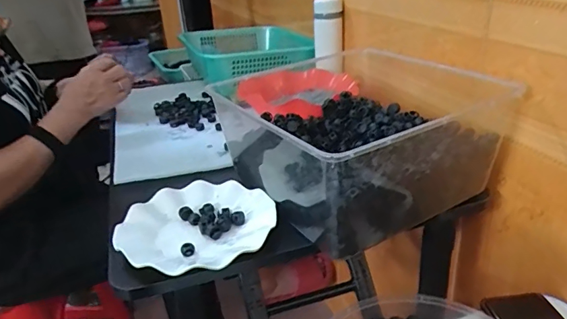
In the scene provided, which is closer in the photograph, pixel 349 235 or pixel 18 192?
pixel 349 235

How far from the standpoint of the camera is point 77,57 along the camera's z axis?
4.139ft

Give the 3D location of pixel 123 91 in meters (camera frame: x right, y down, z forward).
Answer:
(-0.297, -0.127, 0.850)

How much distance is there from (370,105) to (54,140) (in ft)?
1.753

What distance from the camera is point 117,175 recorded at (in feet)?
2.295

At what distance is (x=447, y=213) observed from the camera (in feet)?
2.017

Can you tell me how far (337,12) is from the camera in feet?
3.127

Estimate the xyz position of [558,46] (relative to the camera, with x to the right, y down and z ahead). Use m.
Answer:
(0.307, -0.126, 0.512)

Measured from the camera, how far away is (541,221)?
0.581 m

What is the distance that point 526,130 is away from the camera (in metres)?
0.575

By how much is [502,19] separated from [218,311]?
92.0 cm

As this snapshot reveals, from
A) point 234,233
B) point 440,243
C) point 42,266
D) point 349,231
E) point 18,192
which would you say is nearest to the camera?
point 349,231

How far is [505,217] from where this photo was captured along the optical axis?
0.636 m

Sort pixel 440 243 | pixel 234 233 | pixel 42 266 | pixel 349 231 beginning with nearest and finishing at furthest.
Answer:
pixel 349 231 → pixel 234 233 → pixel 440 243 → pixel 42 266

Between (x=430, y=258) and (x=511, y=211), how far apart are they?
125 millimetres

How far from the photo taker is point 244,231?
554 millimetres

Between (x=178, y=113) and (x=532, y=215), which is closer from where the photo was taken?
(x=532, y=215)

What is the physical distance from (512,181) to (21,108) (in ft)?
2.601

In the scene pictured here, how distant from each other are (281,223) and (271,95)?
47.0 centimetres

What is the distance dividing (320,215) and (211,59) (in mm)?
605

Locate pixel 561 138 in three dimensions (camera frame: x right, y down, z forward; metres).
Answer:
(0.319, -0.024, 0.525)

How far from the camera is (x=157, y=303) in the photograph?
1.670 metres

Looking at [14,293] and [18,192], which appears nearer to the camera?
[18,192]
